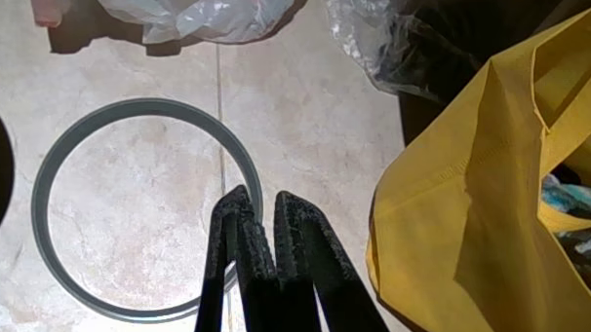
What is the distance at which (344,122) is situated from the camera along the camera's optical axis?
839mm

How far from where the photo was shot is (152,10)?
70.9cm

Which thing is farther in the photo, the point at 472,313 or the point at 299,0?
the point at 299,0

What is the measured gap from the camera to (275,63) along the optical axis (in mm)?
850

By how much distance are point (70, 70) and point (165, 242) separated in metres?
0.26

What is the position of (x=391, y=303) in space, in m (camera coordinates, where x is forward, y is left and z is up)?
(0.727, -0.108, -0.158)

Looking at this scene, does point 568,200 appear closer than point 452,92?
Yes

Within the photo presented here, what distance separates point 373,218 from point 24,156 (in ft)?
1.42

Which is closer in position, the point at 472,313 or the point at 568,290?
the point at 568,290

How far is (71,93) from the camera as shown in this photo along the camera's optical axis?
2.535 feet

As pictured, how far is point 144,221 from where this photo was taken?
0.72 meters

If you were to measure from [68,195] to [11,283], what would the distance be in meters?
0.12

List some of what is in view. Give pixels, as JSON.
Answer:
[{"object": "hoop", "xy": [145, 105]}]

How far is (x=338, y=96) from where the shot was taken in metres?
0.85

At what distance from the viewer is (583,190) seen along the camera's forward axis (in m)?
0.54

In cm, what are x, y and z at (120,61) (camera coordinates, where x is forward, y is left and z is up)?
(80.4, 22.7, 13.4)

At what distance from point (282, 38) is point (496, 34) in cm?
27.3

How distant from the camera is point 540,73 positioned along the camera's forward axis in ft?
1.46
